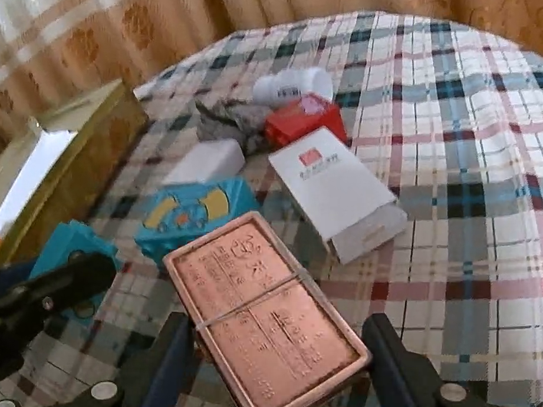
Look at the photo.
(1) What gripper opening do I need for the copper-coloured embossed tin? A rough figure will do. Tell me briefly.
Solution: Just about 4 centimetres.
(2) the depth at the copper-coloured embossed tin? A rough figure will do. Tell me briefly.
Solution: Looks like 11 centimetres.
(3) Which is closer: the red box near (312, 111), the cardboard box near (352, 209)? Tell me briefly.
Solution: Closer: the cardboard box
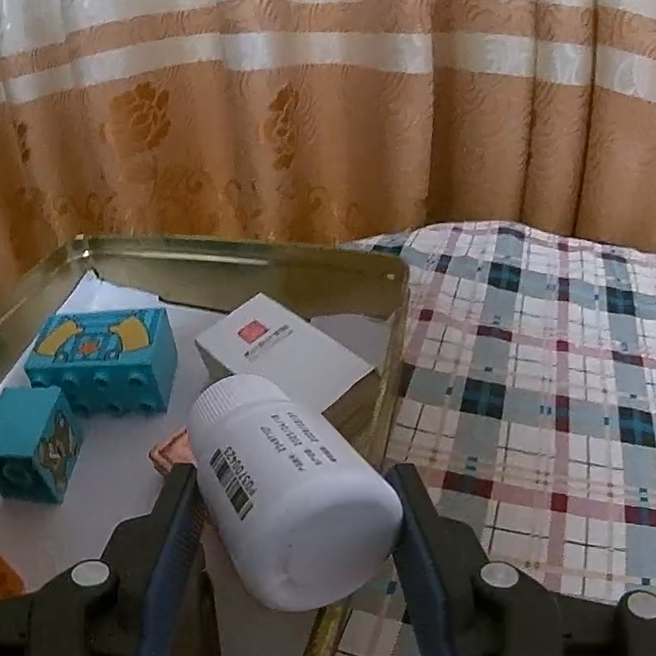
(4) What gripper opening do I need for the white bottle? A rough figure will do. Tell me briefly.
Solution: Just about 3 centimetres.
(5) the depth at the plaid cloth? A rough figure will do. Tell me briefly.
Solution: Looks like 21 centimetres.
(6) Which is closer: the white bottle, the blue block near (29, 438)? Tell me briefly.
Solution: Closer: the white bottle
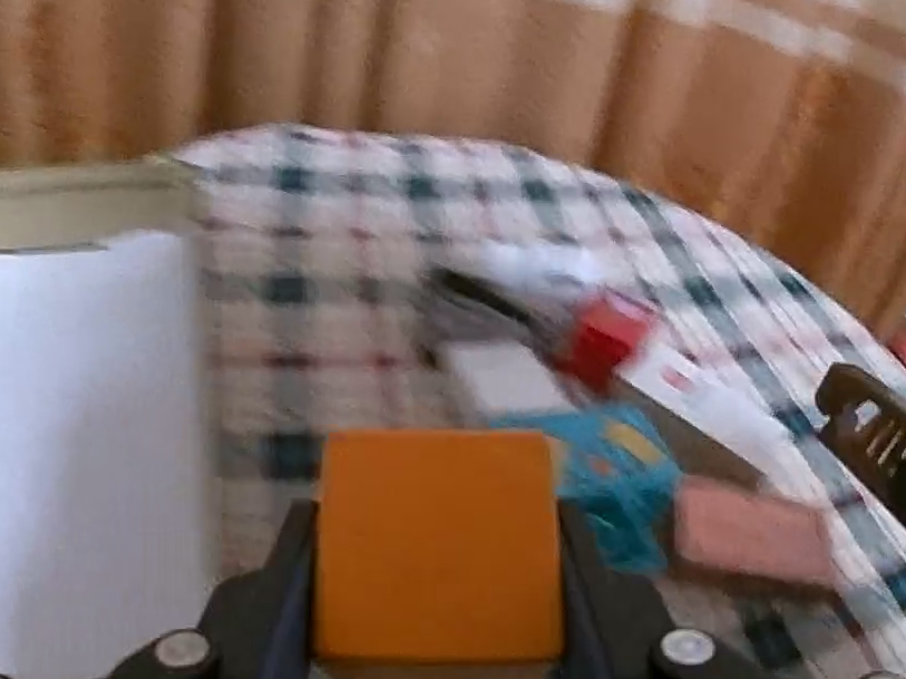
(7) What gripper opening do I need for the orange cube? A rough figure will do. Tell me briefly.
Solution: Just about 4 centimetres.
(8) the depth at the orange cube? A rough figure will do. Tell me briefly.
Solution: Looks like 10 centimetres.
